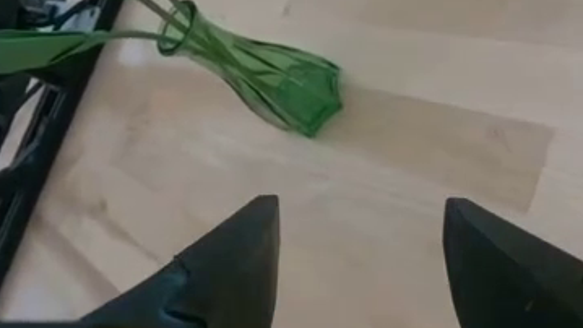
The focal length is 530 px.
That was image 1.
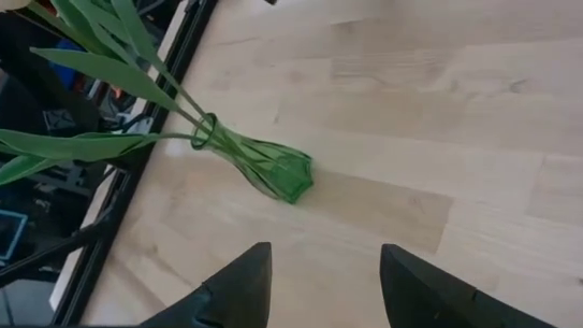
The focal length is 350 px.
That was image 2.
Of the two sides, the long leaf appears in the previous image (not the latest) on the left.
